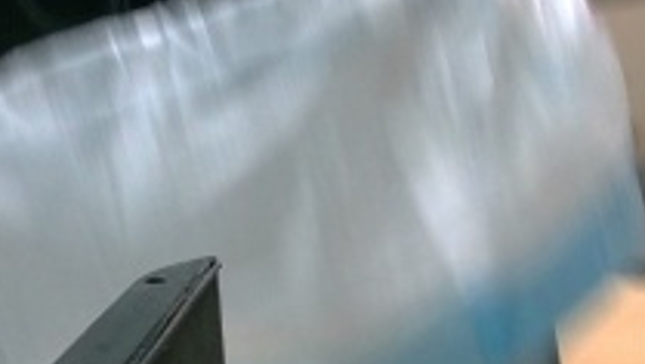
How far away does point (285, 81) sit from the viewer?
0.452ft

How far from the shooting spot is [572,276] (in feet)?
0.518

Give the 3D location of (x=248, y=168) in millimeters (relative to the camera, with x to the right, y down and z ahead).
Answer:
(-14, -2, 134)

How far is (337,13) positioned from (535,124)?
0.056 metres

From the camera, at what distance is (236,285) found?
0.136 metres

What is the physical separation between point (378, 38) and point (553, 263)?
2.61 inches

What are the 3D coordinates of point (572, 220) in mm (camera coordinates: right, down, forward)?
(61, 9, 158)

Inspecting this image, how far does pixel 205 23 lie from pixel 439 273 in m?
0.072

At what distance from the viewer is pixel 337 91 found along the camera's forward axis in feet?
0.460

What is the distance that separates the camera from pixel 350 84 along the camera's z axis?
14.2cm

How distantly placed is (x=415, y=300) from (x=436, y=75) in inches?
2.00

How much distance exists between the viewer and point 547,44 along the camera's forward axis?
17.2cm

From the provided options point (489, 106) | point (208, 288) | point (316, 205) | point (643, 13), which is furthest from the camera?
point (643, 13)

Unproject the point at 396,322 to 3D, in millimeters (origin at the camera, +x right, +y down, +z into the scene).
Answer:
(16, 30, 142)

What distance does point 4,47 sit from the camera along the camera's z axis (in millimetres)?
1485

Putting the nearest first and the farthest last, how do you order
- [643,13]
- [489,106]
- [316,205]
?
1. [316,205]
2. [489,106]
3. [643,13]

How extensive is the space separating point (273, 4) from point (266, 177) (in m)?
0.035

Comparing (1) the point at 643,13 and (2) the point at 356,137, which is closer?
(2) the point at 356,137

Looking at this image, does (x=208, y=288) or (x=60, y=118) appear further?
(x=60, y=118)

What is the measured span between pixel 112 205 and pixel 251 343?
1.54 inches

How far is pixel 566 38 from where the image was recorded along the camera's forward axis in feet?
0.582

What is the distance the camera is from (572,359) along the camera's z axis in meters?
0.419
